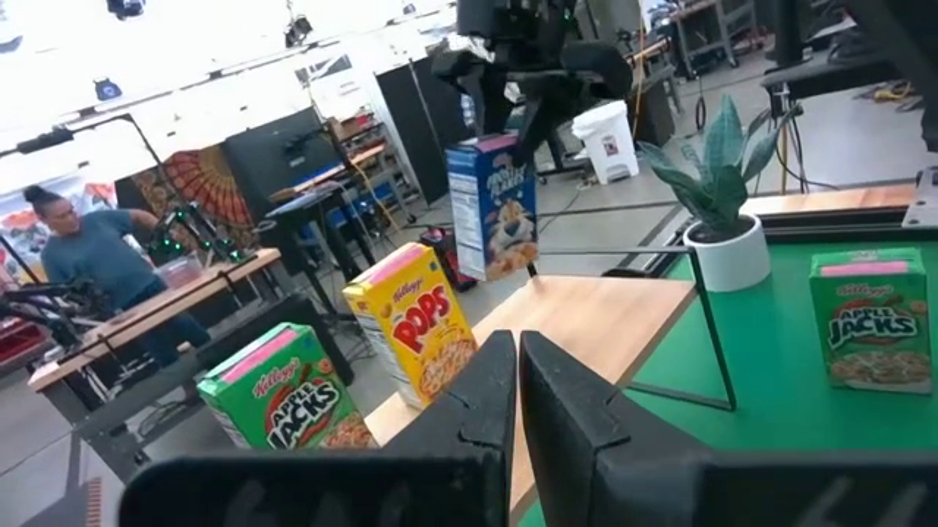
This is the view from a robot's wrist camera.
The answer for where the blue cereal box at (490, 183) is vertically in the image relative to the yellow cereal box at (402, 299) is up.
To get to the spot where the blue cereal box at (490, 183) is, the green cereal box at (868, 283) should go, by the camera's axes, 0.304 m left, 0.086 m up and 0.036 m forward.
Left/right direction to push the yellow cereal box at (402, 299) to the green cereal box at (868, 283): right.
